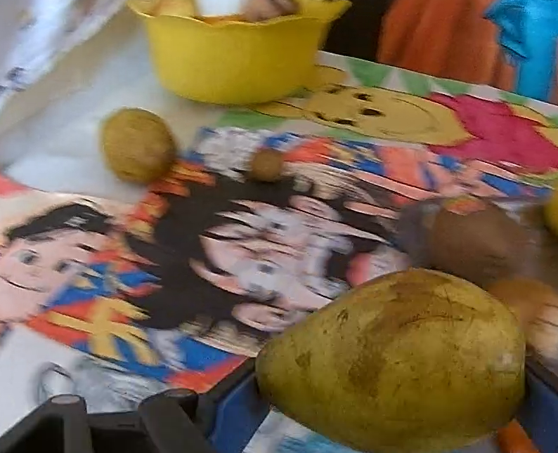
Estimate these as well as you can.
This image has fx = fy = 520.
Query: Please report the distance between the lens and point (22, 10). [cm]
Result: The camera is 34.5 cm from point (22, 10).
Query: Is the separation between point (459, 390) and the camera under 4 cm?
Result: no
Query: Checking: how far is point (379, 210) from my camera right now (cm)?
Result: Maybe 36.0 cm.
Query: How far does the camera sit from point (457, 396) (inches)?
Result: 4.0 in.
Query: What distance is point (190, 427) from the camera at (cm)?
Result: Around 8.8 cm.
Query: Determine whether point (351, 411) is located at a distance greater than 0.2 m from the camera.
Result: no
